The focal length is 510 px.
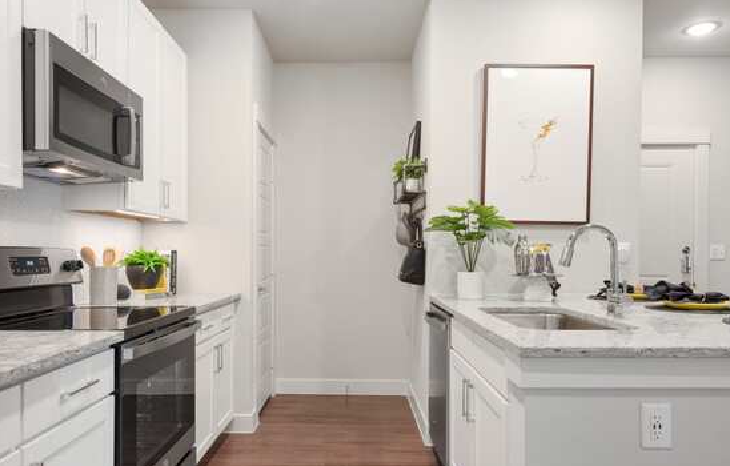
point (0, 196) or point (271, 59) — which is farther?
point (271, 59)

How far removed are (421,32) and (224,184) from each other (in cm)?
167

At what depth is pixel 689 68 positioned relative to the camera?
3967 millimetres

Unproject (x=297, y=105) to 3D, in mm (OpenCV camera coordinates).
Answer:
(-557, -1044, 4180)

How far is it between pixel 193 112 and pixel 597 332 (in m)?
2.66

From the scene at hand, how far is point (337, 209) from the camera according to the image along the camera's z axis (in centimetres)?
416

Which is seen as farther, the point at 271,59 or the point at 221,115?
the point at 271,59

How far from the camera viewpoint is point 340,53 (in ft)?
13.2

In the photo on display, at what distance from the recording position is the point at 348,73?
420 centimetres

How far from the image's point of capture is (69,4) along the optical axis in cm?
187

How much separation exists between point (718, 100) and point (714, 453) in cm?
348

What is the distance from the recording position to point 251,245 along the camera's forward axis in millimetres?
3191

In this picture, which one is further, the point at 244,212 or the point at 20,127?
the point at 244,212

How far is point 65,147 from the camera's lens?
5.53 feet

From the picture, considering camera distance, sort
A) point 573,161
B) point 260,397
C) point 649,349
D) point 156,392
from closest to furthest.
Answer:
point 649,349 → point 156,392 → point 573,161 → point 260,397

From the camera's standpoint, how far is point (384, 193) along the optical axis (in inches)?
164

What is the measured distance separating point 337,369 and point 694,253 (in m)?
2.87

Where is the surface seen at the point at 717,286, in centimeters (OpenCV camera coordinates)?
(265, 41, 392)

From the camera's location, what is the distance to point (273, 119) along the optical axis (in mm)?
4152

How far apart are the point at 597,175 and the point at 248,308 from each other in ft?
7.33

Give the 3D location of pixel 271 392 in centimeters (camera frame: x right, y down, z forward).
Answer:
(-75, 126, 394)

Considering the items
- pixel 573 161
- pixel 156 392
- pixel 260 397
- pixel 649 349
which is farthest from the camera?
pixel 260 397

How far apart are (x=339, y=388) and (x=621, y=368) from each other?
3002 mm
